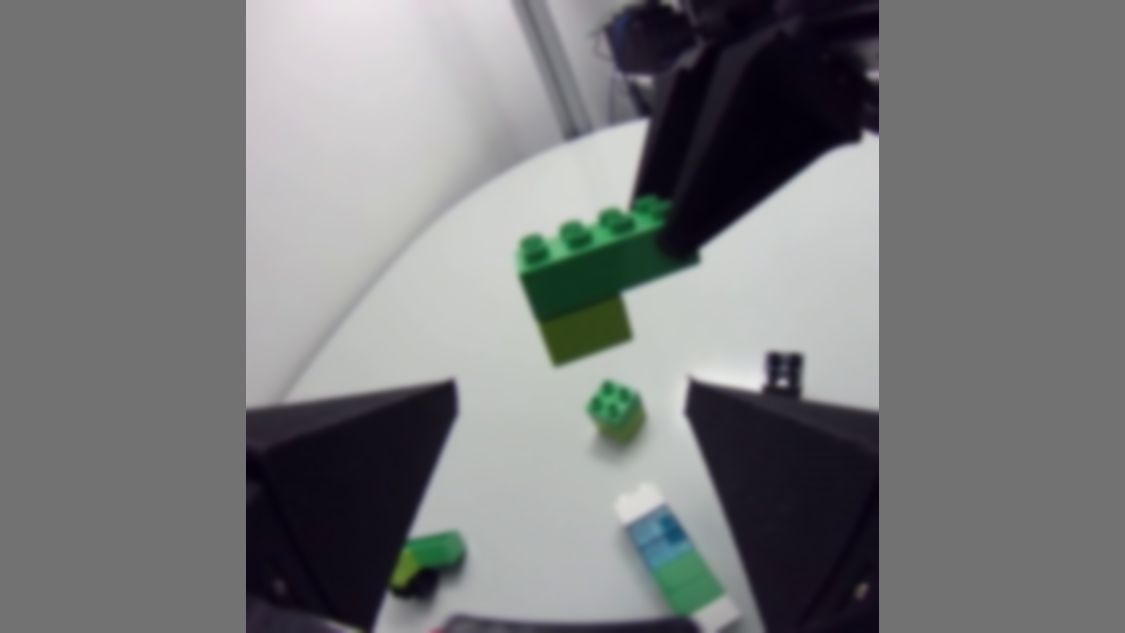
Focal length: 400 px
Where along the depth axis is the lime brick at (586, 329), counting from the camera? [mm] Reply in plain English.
The distance between the lens and the lime brick at (586, 329) is 140 mm.

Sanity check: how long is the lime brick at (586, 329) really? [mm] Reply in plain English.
Taking its longest dimension, the lime brick at (586, 329) measures about 31 mm.

